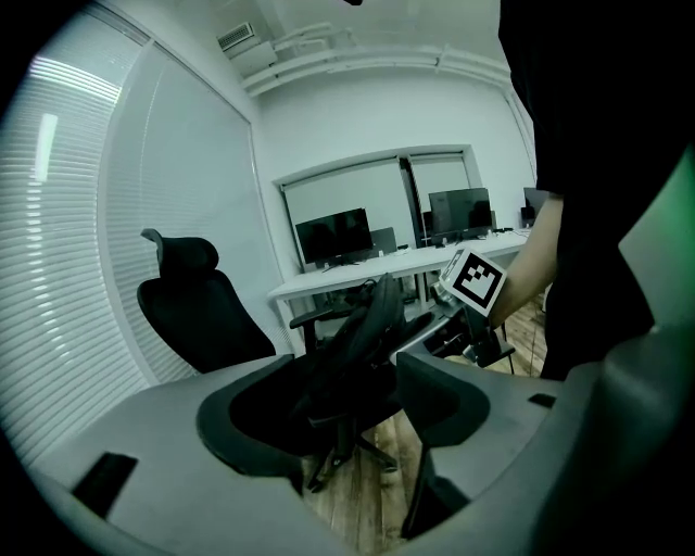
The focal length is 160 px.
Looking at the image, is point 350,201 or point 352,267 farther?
point 350,201

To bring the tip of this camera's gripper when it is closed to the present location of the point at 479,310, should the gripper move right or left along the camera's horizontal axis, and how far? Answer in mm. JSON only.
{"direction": "right", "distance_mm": 159}

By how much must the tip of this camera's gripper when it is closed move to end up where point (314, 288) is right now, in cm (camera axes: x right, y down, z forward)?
(-23.8, 4.4, 101.3)

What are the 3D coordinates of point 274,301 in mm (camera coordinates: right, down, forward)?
(-611, 225, 1292)

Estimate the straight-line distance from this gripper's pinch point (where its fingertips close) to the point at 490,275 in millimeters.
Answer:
197

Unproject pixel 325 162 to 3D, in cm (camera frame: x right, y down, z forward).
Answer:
(-23.7, -119.1, 153.9)

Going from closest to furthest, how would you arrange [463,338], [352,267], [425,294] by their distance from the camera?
[463,338], [352,267], [425,294]

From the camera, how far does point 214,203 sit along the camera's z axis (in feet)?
2.610

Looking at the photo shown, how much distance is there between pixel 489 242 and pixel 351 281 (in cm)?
130.3

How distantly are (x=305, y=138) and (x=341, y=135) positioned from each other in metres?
0.402

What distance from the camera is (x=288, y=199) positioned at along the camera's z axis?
1.790m

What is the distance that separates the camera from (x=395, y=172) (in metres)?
1.664

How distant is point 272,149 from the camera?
5.004 feet

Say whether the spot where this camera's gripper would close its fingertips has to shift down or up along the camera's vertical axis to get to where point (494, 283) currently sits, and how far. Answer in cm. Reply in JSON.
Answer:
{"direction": "up", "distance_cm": 4.1}

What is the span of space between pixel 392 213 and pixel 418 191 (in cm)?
44.3

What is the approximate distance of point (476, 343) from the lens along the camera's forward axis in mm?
192

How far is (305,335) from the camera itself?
0.879 metres

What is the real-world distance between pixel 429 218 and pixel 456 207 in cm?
45.6

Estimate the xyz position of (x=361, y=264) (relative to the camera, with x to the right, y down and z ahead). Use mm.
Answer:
(122, -91, 1477)

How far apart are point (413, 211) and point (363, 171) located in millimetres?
747

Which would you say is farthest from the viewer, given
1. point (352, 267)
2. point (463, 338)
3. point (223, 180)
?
point (352, 267)

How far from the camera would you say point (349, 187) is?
1726mm

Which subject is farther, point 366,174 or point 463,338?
point 366,174

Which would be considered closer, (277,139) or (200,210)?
(200,210)

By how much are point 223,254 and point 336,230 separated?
36.67 inches

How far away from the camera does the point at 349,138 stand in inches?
58.10

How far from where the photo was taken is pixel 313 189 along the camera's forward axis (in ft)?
5.753
